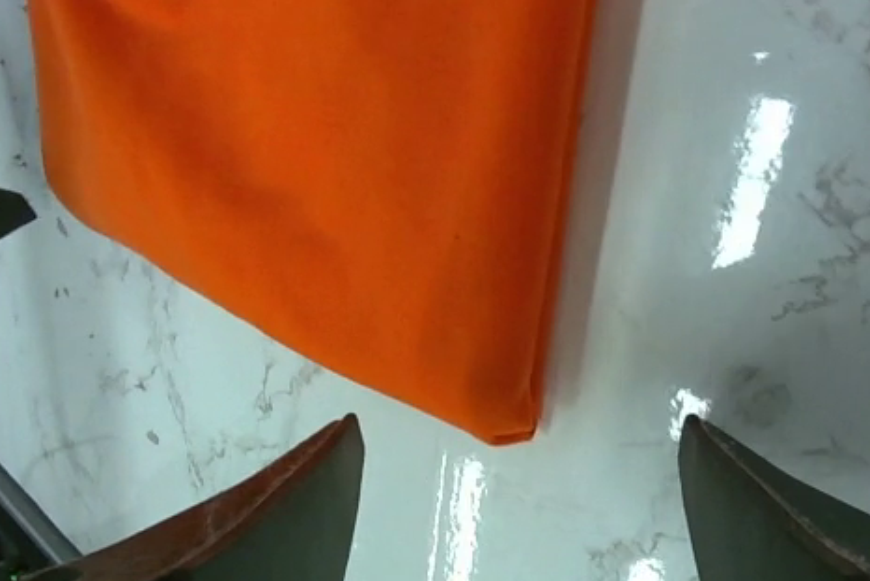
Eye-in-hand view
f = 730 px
| remaining TCP advance to the orange cloth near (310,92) (inches) | 3.1 |
| sideways alignment to the orange cloth (inches; positive means left) | 2.0 |
